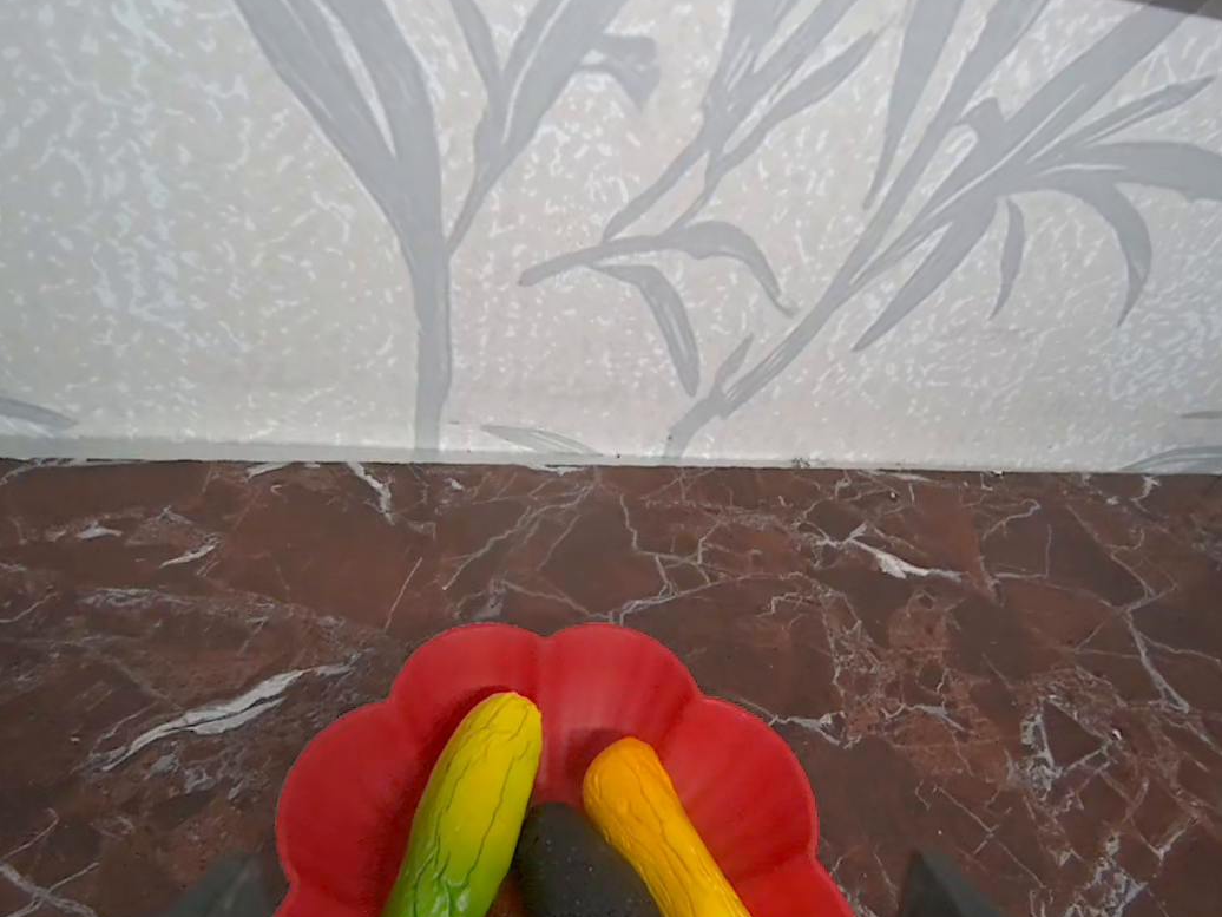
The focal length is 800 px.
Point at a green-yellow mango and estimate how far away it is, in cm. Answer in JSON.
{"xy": [464, 833], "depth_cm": 34.5}
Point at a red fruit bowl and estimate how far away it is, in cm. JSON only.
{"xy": [334, 818], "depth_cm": 35.4}
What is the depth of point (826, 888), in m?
0.355
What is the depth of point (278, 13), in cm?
43.3
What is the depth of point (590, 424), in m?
0.640
